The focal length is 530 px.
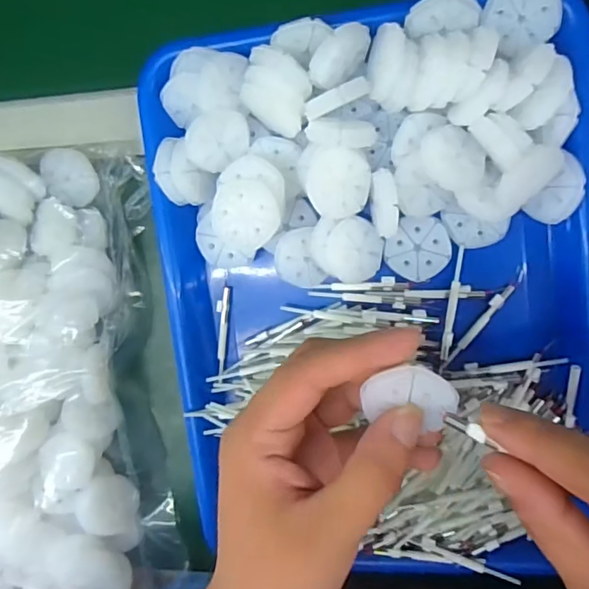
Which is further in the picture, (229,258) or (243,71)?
(229,258)

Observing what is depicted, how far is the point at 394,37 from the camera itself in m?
0.268

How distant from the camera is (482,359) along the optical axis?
12.84 inches

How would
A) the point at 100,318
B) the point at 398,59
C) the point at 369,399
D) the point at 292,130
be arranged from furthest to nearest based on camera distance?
the point at 100,318 → the point at 292,130 → the point at 398,59 → the point at 369,399

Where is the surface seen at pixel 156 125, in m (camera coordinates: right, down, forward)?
(-0.082, -0.101, 0.320)

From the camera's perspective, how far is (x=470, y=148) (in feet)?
0.942

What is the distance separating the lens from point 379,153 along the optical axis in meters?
0.313

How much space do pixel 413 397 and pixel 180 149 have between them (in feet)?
0.627

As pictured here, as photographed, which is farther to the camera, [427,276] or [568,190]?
[427,276]

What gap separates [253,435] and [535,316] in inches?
7.64

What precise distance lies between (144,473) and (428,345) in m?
0.221

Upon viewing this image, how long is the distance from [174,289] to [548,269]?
225mm

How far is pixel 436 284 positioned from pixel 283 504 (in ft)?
0.542

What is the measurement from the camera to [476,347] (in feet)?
1.068

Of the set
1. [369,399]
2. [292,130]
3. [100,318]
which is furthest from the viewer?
[100,318]

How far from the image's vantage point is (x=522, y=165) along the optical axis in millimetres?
266

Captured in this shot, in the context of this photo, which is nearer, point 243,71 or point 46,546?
point 243,71

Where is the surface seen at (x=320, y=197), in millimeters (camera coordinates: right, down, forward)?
(14, -54, 296)

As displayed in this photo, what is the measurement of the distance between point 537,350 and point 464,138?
0.134 m

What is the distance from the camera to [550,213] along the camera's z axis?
286mm

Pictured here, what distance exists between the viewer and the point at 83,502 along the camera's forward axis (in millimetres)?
366

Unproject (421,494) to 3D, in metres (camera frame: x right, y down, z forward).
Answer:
(0.077, 0.121, 0.323)

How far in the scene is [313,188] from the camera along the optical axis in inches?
11.57
